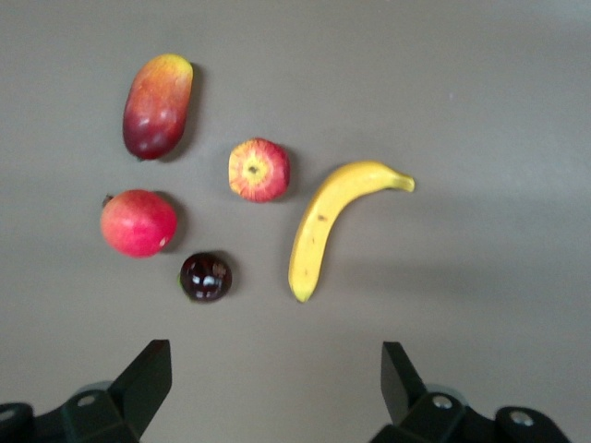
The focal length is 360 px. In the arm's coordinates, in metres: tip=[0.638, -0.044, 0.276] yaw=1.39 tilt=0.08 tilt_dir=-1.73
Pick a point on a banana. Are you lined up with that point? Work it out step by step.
Banana: pixel (357, 179)
Where the gripper would land: (306, 261)
Error right in the picture: about 0.058 m
Error up in the picture: about 0.090 m
Picture right, in the arm's axes = (cos(yaw), sin(yaw)) = (cos(1.39), sin(1.39)) = (0.180, 0.984)
Picture up, in the arm's axes = (-sin(yaw), cos(yaw)) = (-0.984, 0.180)
Move = error right * picture right + error up * picture up = 0.058 * (0.180, 0.984) + 0.090 * (-0.984, 0.180) = (-0.078, 0.073) m
Goal = tip + move = (0.638, -0.044) + (-0.078, 0.073) = (0.560, 0.029) m
Distance to move = sqrt((-0.078)^2 + 0.073^2) = 0.107 m
Lined up (within 0.02 m)? 0.107 >= 0.02, so no
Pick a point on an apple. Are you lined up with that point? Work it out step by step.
Apple: pixel (259, 161)
Where the gripper would land: (306, 261)
Error right in the picture: about -0.043 m
Error up in the picture: about 0.110 m
Picture right, in the arm's axes = (cos(yaw), sin(yaw)) = (cos(1.39), sin(1.39)) = (0.180, 0.984)
Picture up, in the arm's axes = (-sin(yaw), cos(yaw)) = (-0.984, 0.180)
Move = error right * picture right + error up * picture up = -0.043 * (0.180, 0.984) + 0.110 * (-0.984, 0.180) = (-0.116, -0.023) m
Goal = tip + move = (0.638, -0.044) + (-0.116, -0.023) = (0.522, -0.067) m
Distance to move = sqrt((-0.116)^2 + (-0.023)^2) = 0.118 m
Lined up (within 0.02 m)? 0.118 >= 0.02, so no
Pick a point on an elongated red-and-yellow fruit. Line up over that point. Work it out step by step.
Elongated red-and-yellow fruit: pixel (157, 106)
Where the gripper would land: (306, 261)
Error right in the picture: about -0.153 m
Error up in the picture: about 0.172 m
Picture right, in the arm's axes = (cos(yaw), sin(yaw)) = (cos(1.39), sin(1.39)) = (0.180, 0.984)
Picture up, in the arm's axes = (-sin(yaw), cos(yaw)) = (-0.984, 0.180)
Move = error right * picture right + error up * picture up = -0.153 * (0.180, 0.984) + 0.172 * (-0.984, 0.180) = (-0.197, -0.120) m
Goal = tip + move = (0.638, -0.044) + (-0.197, -0.120) = (0.441, -0.164) m
Distance to move = sqrt((-0.197)^2 + (-0.120)^2) = 0.231 m
Lined up to begin with (within 0.02 m)? 0.231 >= 0.02, so no
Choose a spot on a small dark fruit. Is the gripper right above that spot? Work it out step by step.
Small dark fruit: pixel (206, 276)
Where the gripper would land: (306, 261)
Error right in the picture: about -0.111 m
Error up in the picture: about -0.014 m
Picture right, in the arm's axes = (cos(yaw), sin(yaw)) = (cos(1.39), sin(1.39)) = (0.180, 0.984)
Picture up, in the arm's axes = (-sin(yaw), cos(yaw)) = (-0.984, 0.180)
Move = error right * picture right + error up * picture up = -0.111 * (0.180, 0.984) + (-0.014) * (-0.984, 0.180) = (-0.006, -0.112) m
Goal = tip + move = (0.638, -0.044) + (-0.006, -0.112) = (0.632, -0.156) m
Distance to move = sqrt((-0.006)^2 + (-0.112)^2) = 0.112 m
Lined up (within 0.02 m)? 0.112 >= 0.02, so no
